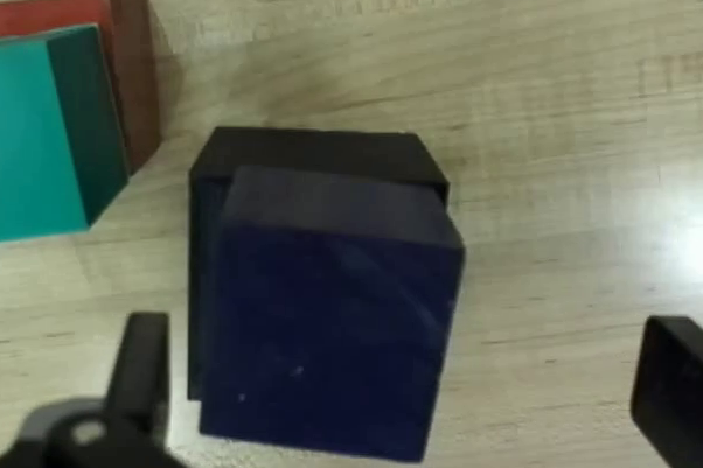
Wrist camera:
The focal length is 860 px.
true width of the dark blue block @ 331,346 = 4.9 centimetres
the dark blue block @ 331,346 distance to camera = 17.3 centimetres
